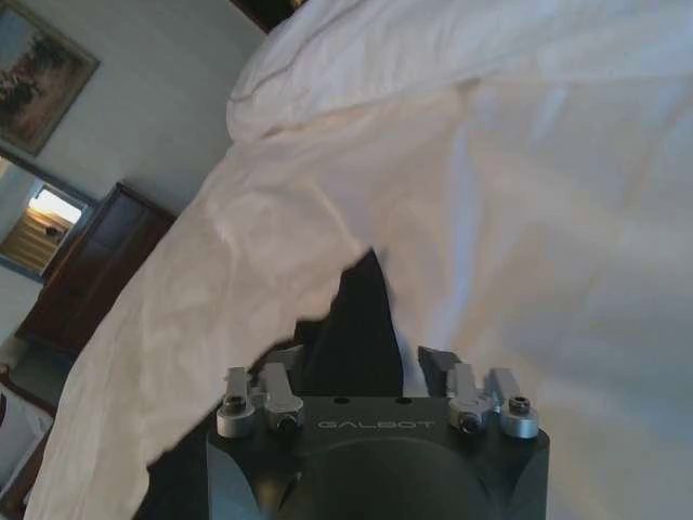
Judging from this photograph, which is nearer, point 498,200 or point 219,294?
point 498,200

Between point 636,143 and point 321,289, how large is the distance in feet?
0.904

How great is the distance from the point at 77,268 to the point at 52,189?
662 mm

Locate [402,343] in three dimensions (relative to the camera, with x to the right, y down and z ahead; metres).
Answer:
(0.040, 0.054, 0.285)

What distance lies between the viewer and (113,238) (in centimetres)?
276.9

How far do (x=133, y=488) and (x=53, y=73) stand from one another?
325.7 cm

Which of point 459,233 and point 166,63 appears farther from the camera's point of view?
point 166,63

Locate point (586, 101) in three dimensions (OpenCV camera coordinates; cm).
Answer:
(15.2, -10.1, 26.2)

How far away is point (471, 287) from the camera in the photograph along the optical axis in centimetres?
26.2

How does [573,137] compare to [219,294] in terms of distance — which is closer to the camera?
[573,137]

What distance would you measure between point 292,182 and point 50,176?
3048mm

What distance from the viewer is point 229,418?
0.389 ft

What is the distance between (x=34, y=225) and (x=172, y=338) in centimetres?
294.5

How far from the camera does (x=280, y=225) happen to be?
562 millimetres

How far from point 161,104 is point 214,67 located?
491 millimetres

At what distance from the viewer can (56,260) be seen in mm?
3020

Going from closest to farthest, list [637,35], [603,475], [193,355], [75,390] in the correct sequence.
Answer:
[603,475] < [637,35] < [193,355] < [75,390]

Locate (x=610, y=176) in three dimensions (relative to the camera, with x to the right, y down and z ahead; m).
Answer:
(0.143, -0.047, 0.224)

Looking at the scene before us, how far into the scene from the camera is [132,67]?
299.4 centimetres

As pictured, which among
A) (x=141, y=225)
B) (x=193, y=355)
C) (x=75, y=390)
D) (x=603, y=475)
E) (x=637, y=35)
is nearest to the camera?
(x=603, y=475)

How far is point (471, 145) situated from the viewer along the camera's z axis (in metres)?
0.337

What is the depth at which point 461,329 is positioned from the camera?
252 mm

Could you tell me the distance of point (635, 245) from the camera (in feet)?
0.642
